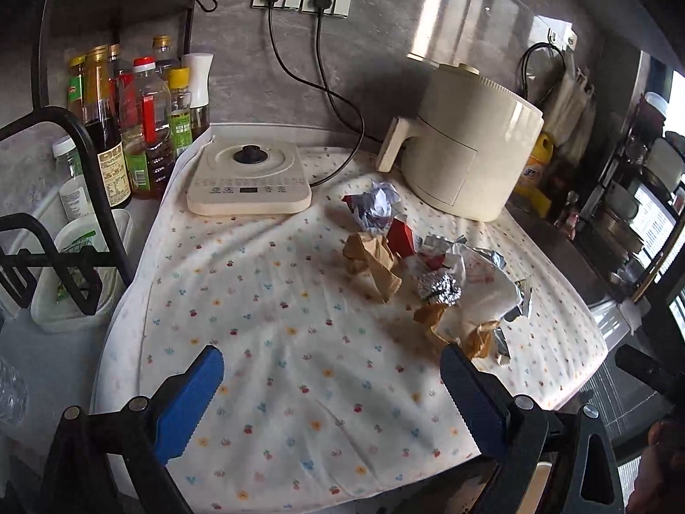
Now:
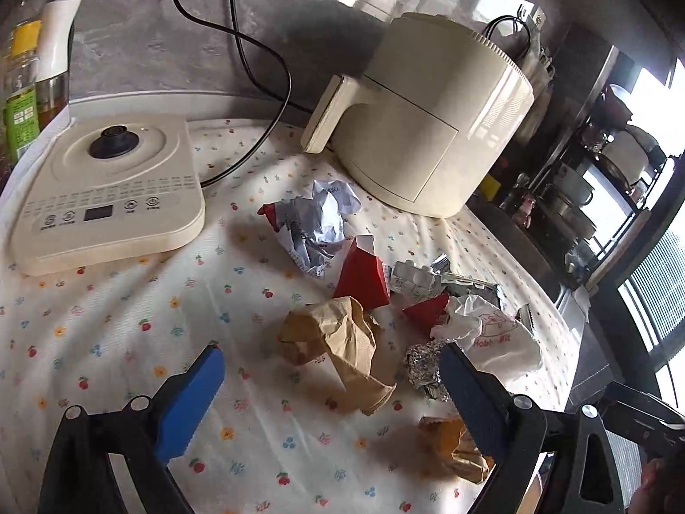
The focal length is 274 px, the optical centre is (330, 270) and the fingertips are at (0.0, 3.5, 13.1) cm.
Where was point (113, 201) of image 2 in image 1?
[257, 185]
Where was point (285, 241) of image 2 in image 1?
[356, 217]
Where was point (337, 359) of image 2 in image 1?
[369, 257]
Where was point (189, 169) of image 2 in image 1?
[302, 175]
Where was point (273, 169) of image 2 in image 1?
[355, 181]
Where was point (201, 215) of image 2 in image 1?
[309, 198]
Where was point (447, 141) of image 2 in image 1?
[469, 161]
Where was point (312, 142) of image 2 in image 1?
[382, 164]
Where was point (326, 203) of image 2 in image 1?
[378, 194]
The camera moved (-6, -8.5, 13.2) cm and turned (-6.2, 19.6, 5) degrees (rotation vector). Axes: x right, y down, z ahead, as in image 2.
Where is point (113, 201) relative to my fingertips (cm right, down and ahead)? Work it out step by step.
Match in image 1: (257, 185)
Lens distortion: too large to triangulate
Depth ≈ 15.2 cm
Right of the camera ≈ -16.2 cm
Down from the camera ≈ -5.2 cm
From the fingertips = (right, down, depth) − fingertips = (-16.2, -5.2, 15.2) − (0.0, 3.5, 13.1) = (-16.2, -8.7, 2.1) cm
Between the fingers? no
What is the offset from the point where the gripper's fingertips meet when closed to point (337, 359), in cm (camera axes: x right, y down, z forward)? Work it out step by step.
Match in image 1: (369, 257)
Lens distortion: small
Without the rotation = (369, 257) rotated by (6.2, -19.6, -5) degrees = (272, 227)
Disparity in y = 227 − 359 = -132 px
Pixels from centre = 227 − 270 = -43 px
Depth = (focal length × move down − pixels from centre × move ahead) / disparity = (274 × (-8.5) − (-43) × 13.2) / (-132) = (-2329 − (-567.6)) / (-132) = -1761.4 / (-132) = 13.3 cm
Right of the camera ≈ 0.4 cm
Down from the camera ≈ 4.5 cm
From the fingertips = (right, down, depth) − fingertips = (0.4, 4.5, 13.3) − (0.0, 3.5, 13.1) = (0.4, 1.0, 0.2) cm
Between the fingers? maybe
